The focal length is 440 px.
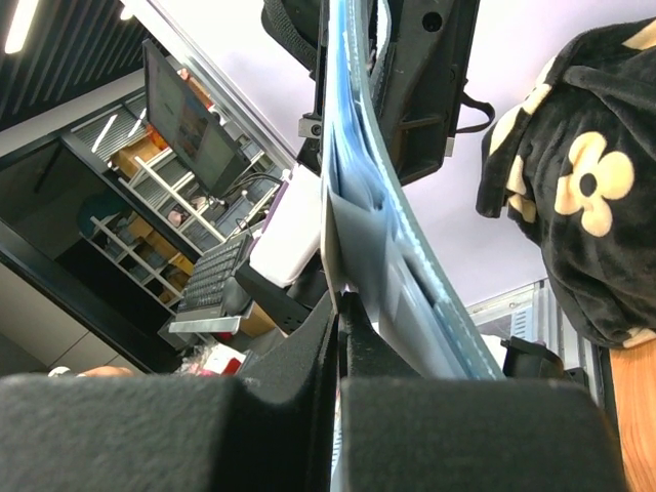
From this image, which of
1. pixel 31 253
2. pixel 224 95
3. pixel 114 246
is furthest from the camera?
pixel 114 246

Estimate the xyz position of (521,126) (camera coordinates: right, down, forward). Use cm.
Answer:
(23.6, -14.6, 51.9)

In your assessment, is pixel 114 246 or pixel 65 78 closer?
pixel 65 78

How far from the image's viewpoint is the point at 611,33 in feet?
1.515

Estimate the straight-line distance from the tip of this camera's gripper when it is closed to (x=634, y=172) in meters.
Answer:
0.411

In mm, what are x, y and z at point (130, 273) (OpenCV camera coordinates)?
(-2035, 281, 4731)

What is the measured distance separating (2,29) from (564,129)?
3553 millimetres

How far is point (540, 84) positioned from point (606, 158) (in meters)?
0.126

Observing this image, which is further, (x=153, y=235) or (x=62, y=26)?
(x=153, y=235)

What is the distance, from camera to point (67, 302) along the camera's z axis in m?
3.784

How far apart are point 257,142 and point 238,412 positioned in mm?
749

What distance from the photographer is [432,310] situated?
94mm

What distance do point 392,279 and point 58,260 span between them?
482.8 centimetres

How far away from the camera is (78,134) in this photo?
4285 mm

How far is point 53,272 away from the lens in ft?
12.494

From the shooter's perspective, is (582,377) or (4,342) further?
(4,342)

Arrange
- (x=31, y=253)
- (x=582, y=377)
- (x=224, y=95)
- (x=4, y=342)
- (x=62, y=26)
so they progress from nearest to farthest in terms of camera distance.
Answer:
(x=582, y=377)
(x=224, y=95)
(x=62, y=26)
(x=31, y=253)
(x=4, y=342)

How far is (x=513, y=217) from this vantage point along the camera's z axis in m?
0.581

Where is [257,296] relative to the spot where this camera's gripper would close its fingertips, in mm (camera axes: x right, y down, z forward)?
(-83, 39, 357)

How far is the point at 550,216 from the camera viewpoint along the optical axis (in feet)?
1.741

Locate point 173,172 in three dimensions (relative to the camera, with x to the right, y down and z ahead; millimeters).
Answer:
(-1490, -715, 4406)

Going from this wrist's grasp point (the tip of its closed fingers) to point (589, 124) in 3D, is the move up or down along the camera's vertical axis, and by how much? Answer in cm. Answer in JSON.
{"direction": "up", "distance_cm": 15.1}

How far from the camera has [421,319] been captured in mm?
99

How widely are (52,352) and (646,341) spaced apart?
15.058ft

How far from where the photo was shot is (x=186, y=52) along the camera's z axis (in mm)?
708

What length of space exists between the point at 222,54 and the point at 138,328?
3983mm

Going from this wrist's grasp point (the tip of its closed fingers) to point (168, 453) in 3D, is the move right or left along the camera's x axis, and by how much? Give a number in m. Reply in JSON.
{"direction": "left", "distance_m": 0.016}
